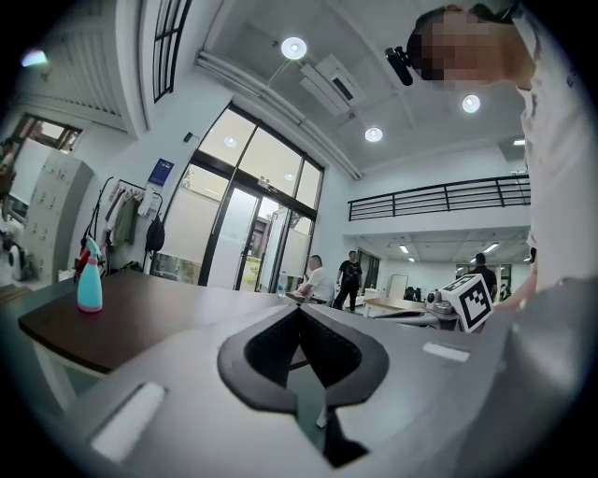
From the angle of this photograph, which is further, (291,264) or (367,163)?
(367,163)

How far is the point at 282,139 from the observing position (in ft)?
11.586

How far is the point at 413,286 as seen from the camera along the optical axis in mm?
5667

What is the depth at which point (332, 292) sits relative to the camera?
2043mm

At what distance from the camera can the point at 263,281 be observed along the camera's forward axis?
11.472ft

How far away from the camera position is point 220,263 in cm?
254.5

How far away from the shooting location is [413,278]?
18.980 ft

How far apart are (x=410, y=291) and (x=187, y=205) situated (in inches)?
363.05

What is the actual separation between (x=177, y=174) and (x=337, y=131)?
4653 millimetres

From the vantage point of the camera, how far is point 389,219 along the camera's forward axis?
144.43 inches

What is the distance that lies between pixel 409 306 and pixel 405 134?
4706mm

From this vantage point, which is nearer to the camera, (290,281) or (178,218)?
(178,218)

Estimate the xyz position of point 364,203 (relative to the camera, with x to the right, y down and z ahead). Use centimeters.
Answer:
(222.9, -108.0, 448.9)

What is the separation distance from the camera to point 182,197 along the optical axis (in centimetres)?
209.3

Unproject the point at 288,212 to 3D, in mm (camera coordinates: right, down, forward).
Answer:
(-277, -597, 3565)

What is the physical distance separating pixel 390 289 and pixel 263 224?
279.21 inches

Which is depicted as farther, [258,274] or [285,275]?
[258,274]
